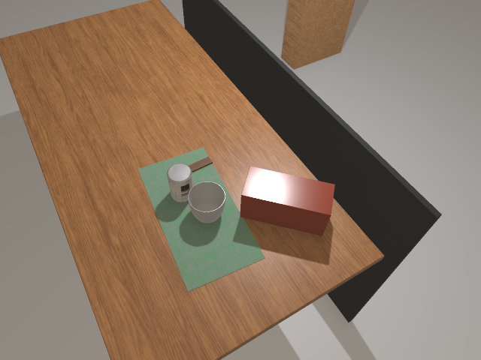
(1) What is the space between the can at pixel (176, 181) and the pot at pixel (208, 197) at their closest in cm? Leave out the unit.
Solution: 1.8
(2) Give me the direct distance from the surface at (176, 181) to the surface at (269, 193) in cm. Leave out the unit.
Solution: 27.1
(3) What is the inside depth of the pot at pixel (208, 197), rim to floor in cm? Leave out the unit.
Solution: 8.4
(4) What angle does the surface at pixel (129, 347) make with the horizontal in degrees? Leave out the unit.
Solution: 0
